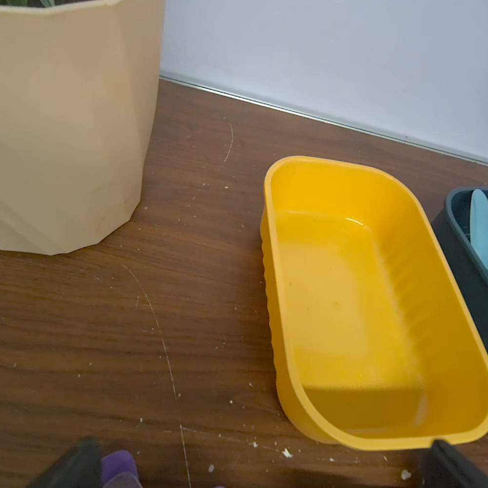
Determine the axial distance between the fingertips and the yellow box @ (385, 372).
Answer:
15.1cm ahead.
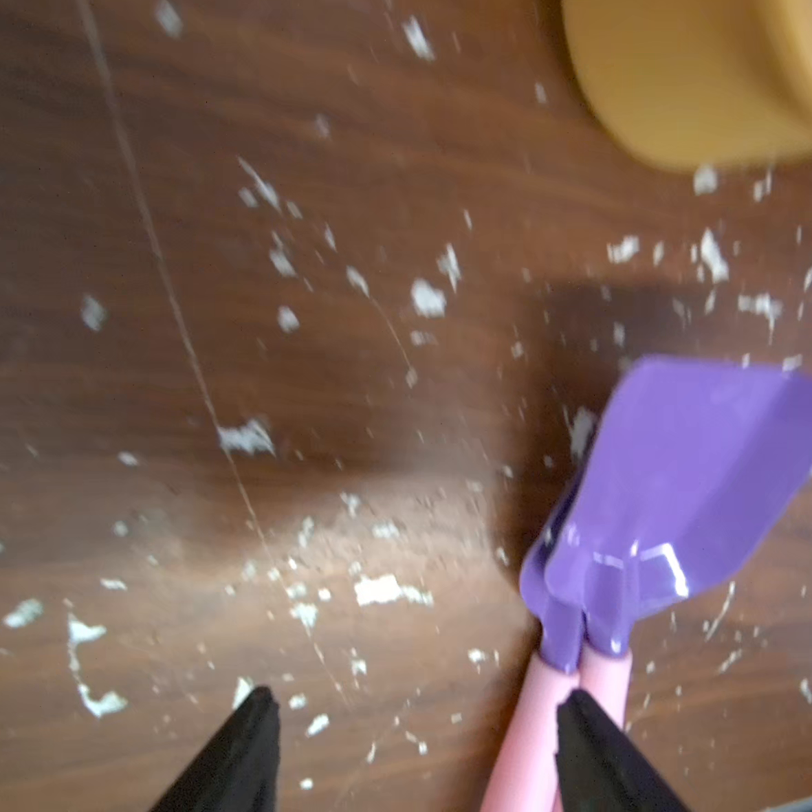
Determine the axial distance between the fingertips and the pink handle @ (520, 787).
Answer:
3.0cm ahead.
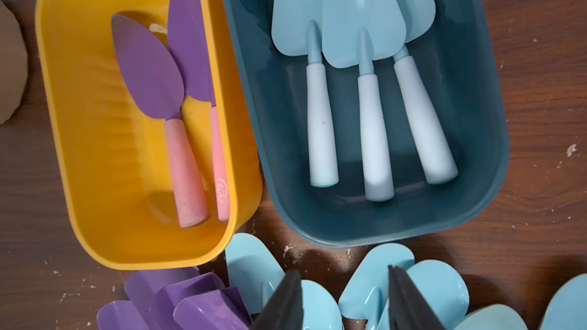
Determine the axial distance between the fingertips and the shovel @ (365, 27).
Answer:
15.6cm ahead.
